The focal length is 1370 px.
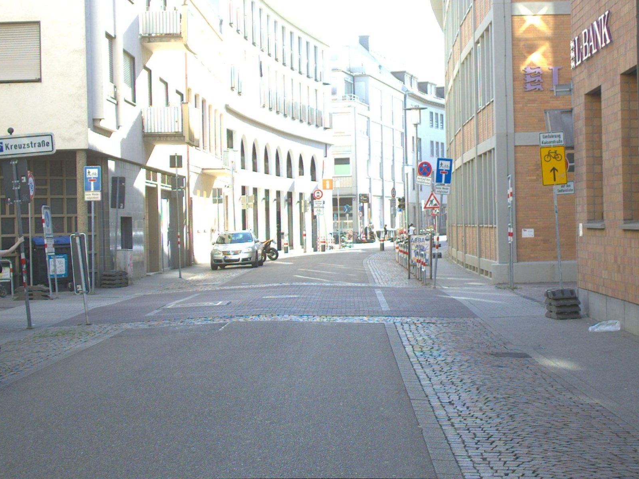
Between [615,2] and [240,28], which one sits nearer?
[615,2]

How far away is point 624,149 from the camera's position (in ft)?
64.6

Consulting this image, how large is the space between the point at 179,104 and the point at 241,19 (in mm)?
24011

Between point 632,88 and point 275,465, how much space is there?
38.4 feet

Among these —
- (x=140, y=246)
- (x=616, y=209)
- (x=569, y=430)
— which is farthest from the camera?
(x=140, y=246)

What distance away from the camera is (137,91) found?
37978 mm

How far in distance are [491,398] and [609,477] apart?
13.0ft

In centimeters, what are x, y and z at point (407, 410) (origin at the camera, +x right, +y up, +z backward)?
(73, -142, -1144)

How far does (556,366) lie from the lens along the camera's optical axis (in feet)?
50.8

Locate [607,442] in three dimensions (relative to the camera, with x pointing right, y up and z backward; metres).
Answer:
(2.07, -1.45, -9.82)

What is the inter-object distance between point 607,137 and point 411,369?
8.49 m

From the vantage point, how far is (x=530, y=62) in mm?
34083

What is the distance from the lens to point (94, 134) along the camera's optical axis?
34394 mm

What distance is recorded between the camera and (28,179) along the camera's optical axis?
35.9 meters

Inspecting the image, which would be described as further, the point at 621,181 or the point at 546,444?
the point at 621,181

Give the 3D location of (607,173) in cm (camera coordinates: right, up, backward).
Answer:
(462, 105, -2193)

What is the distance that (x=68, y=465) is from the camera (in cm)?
888

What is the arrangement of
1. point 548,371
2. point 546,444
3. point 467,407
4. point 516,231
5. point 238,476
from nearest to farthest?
point 238,476 → point 546,444 → point 467,407 → point 548,371 → point 516,231

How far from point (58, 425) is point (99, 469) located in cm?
228

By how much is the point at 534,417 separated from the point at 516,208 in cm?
2335

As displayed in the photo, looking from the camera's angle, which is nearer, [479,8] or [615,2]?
[615,2]

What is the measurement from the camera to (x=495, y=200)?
127 feet

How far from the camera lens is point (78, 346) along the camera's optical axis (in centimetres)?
1873
